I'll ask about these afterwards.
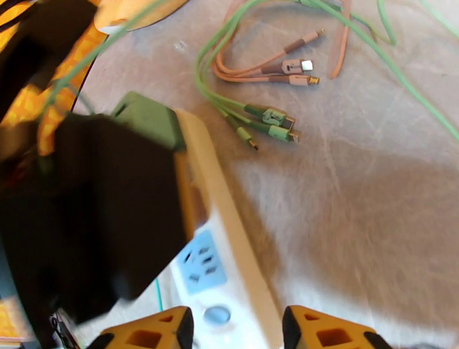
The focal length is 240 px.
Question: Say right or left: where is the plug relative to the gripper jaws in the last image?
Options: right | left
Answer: left

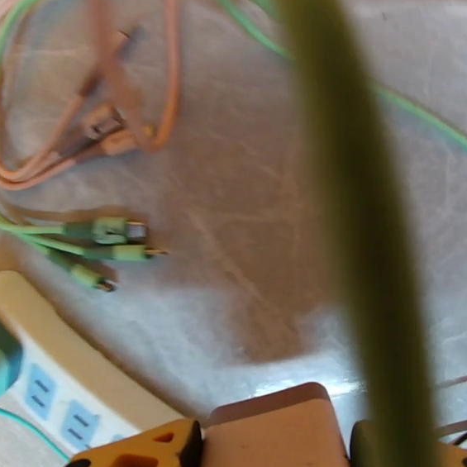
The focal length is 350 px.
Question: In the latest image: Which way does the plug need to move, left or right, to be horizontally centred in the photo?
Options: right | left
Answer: right

